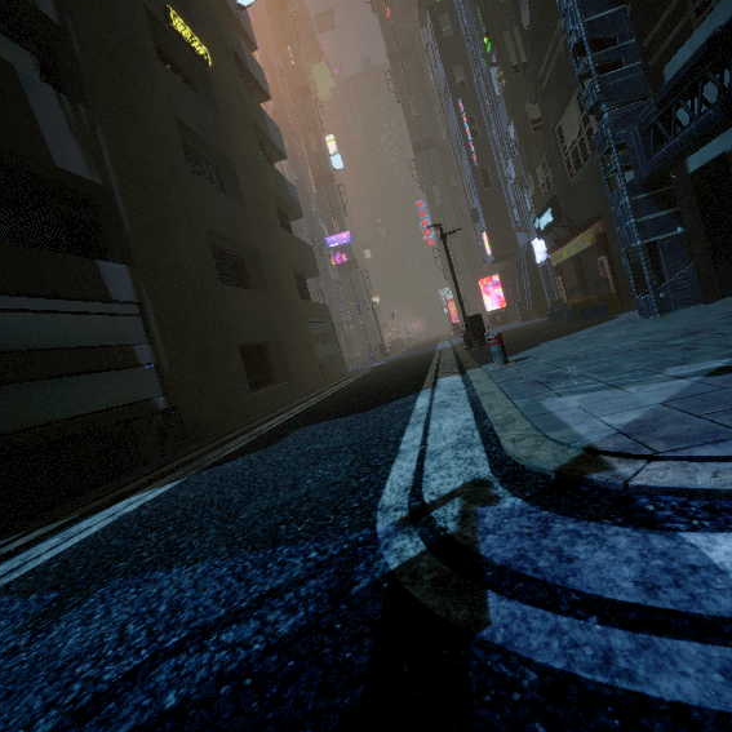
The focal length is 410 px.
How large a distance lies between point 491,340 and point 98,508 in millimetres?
5849

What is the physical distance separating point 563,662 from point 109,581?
2569 millimetres

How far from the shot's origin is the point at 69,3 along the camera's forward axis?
7.87m

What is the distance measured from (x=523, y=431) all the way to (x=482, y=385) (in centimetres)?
264

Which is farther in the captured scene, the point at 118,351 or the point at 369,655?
the point at 118,351

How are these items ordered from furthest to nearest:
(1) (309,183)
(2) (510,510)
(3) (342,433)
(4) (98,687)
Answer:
(1) (309,183)
(3) (342,433)
(2) (510,510)
(4) (98,687)

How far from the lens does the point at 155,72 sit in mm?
10257

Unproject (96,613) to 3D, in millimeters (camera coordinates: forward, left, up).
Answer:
(2192, 1362, -1251)

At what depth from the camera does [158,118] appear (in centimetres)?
987

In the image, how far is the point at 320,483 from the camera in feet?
10.9

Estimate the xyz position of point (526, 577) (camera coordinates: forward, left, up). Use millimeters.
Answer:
(1477, -571, -751)

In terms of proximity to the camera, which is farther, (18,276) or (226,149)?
(226,149)

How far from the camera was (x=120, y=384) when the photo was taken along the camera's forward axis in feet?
22.8

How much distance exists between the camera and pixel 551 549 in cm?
160

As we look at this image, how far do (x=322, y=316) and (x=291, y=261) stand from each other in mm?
3173

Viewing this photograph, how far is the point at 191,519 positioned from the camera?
335 centimetres

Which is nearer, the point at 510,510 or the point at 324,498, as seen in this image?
the point at 510,510

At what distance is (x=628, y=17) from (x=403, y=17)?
50.9m

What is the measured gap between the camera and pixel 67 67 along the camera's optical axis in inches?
306

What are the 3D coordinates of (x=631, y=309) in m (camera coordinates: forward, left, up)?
(11.17, -7.41, 1.59)

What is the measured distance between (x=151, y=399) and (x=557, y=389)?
669cm

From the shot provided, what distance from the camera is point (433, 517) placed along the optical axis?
2.17 metres

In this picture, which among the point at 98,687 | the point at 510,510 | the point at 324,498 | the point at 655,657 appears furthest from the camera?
the point at 324,498
